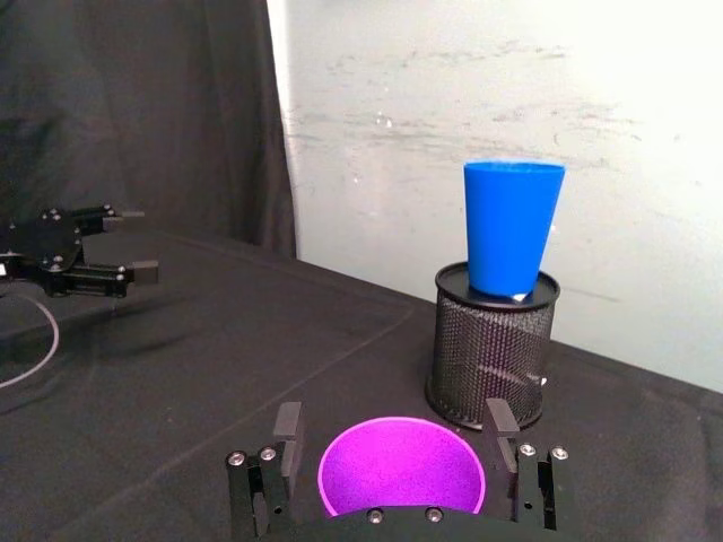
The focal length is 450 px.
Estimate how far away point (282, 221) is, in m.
1.063
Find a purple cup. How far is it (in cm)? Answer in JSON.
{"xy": [388, 462], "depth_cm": 20.2}
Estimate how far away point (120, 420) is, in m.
0.322
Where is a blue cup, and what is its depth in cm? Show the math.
Pixel: (511, 197)
Edge pixels: (467, 229), (549, 229)
Size in the image = 549 - 467 = 82 px
Real size ~ 5.1 cm
Depth = focal length * real size / size in the image = 450 * 5.1 / 82 = 28.0 cm
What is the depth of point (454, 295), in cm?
29.5
